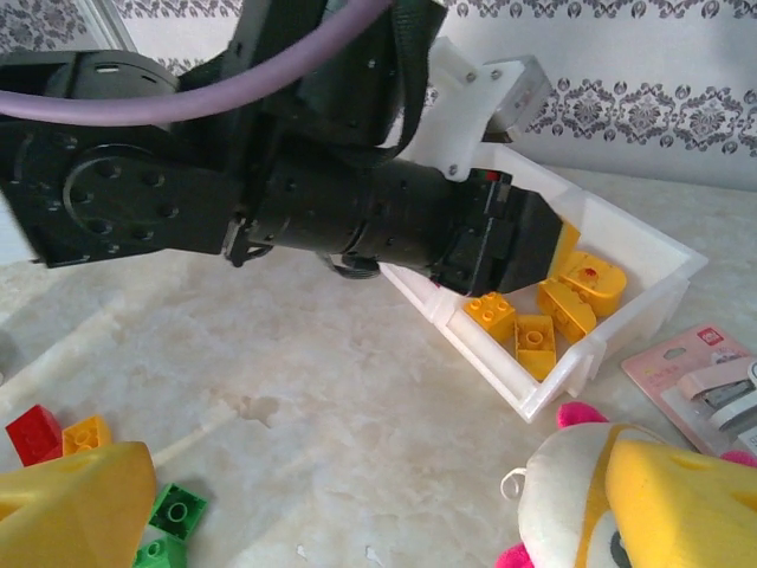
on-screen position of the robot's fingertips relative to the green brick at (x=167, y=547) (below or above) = above
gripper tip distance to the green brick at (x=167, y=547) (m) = 0.311
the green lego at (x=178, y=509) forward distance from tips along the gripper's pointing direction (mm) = 177
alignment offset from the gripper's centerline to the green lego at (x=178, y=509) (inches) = left by 6.1; down by 9.2
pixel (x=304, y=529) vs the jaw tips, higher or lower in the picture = lower
